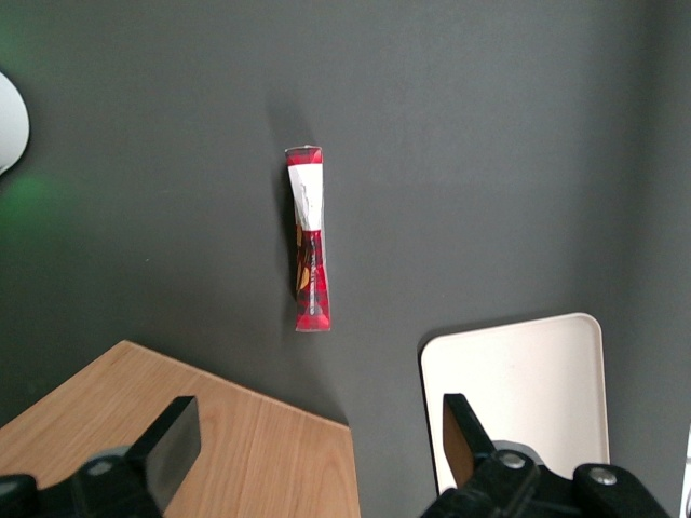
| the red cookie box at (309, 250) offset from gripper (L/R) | 31 mm left |
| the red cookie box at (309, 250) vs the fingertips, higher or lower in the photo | higher |
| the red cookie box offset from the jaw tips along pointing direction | 316 mm |
